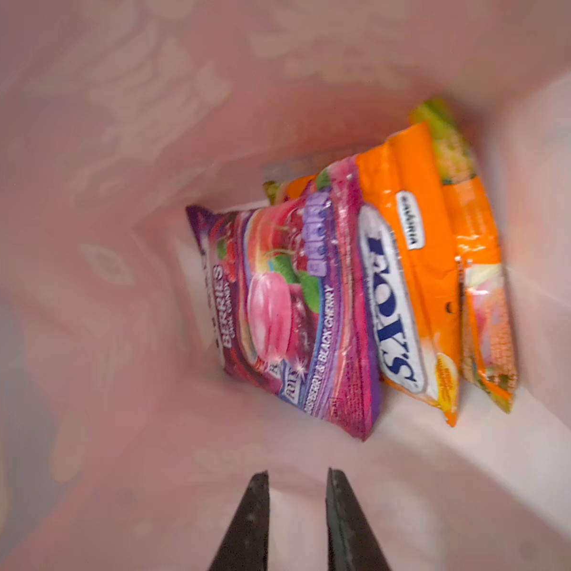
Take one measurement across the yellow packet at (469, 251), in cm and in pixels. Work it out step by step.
True size ≈ 14.5 cm
Endpoints: (437, 99), (503, 410)
Size in the image = sqrt((503 - 437)^2 + (410 - 99)^2) = 318 px
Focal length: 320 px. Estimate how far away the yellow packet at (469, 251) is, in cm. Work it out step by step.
Distance = focal length * true size / size in the image = 320 * 14.5 / 318 = 14.6 cm
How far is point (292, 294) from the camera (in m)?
0.188
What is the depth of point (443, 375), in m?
0.166
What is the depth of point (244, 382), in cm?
23.9
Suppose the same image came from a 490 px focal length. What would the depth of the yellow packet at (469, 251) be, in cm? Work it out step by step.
Distance = focal length * true size / size in the image = 490 * 14.5 / 318 = 22.3 cm
